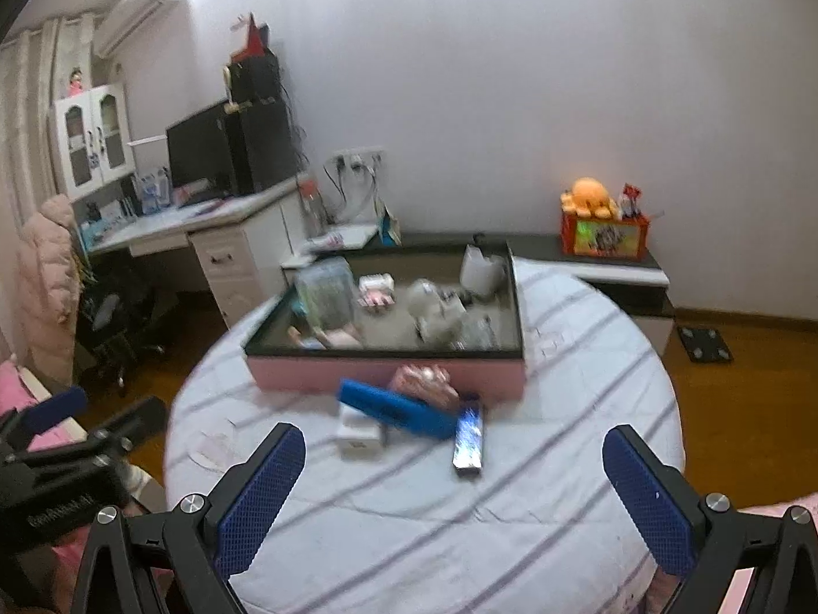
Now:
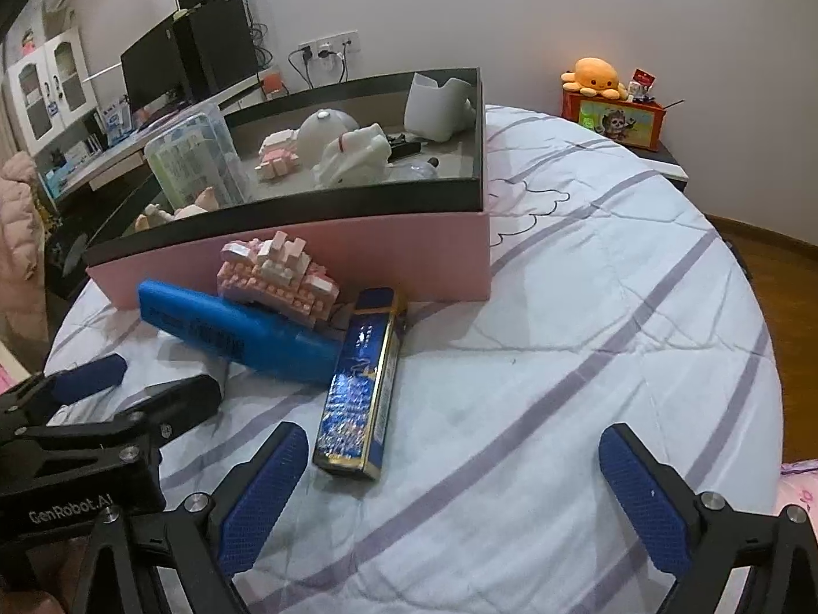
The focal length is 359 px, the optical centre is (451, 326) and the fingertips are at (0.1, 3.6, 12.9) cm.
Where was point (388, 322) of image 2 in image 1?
[479, 409]
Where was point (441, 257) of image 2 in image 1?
[503, 380]
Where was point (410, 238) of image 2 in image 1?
[491, 372]
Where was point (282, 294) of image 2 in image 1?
[433, 395]
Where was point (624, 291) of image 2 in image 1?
[589, 392]
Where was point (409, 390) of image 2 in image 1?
[490, 437]
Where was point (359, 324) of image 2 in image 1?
[465, 408]
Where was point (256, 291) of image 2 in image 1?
[421, 393]
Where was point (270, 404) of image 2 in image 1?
[419, 446]
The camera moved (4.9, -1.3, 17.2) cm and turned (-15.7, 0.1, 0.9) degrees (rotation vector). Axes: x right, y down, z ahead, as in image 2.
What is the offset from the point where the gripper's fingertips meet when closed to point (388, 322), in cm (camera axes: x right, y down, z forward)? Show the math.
Match in image 1: (479, 409)
Lens distortion: small
With the camera's turn undone = (479, 409) rotated by (15.7, -0.1, -0.9) degrees = (478, 309)
Shift in x = 478 - 388 = 90 px
Pixels from centre = 478 - 451 = 27 px
Depth = (focal length * move right - pixels from centre * move ahead) / shift = (359 * 4.9 - 27 * 17.2) / 90 = (1759.1 - 464.4) / 90 = 1294.7 / 90 = 14.4 cm
Right of the camera = (x - centre x) * depth / focal length = (388 - 451) * 14.4 / 359 = -2.5 cm
Down from the camera = (y - centre y) * depth / focal length = (322 - 326) * 14.4 / 359 = -0.2 cm
Offset = (right, down, depth) - fingertips = (-2.5, -0.2, 14.4) - (0.1, 3.6, 12.9) = (-2.6, -3.8, 1.5) cm
Would the fingertips close on that exact spot? no
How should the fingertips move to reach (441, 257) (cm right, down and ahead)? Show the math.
Match in image 1: (503, 380)
Lens distortion: small
With the camera's turn undone = (503, 380) rotated by (15.7, -0.1, -0.9) degrees = (502, 280)
Shift in x = 502 - 441 = 61 px
Pixels from centre = 502 - 451 = 51 px
Depth = (focal length * move right - pixels from centre * move ahead) / shift = (359 * 4.9 - 51 * 17.2) / 61 = (1759.1 - 877.2) / 61 = 881.9 / 61 = 14.5 cm
Right of the camera = (x - centre x) * depth / focal length = (441 - 451) * 14.5 / 359 = -0.4 cm
Down from the camera = (y - centre y) * depth / focal length = (257 - 326) * 14.5 / 359 = -2.8 cm
Offset = (right, down, depth) - fingertips = (-0.4, -2.8, 14.5) - (0.1, 3.6, 12.9) = (-0.5, -6.4, 1.6) cm
Would the fingertips close on that exact spot? no
